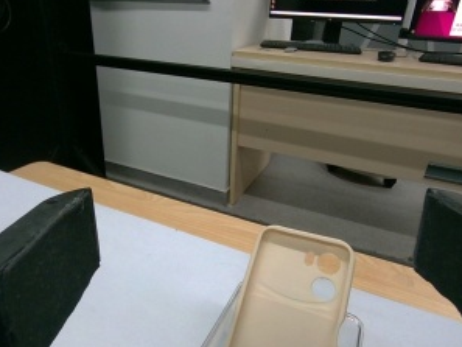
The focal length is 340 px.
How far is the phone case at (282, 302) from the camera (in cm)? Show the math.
Actual size ≈ 8.0 cm
Edge pixels: (240, 293), (344, 316)
Size in the image = √((344 - 240)² + (316 - 293)²) = 107 px
Distance = focal length × actual size / size in the image = 340 × 8.0 / 107 = 25.4 cm
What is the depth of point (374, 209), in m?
1.745
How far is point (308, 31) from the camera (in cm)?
194.6
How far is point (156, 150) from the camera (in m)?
1.781
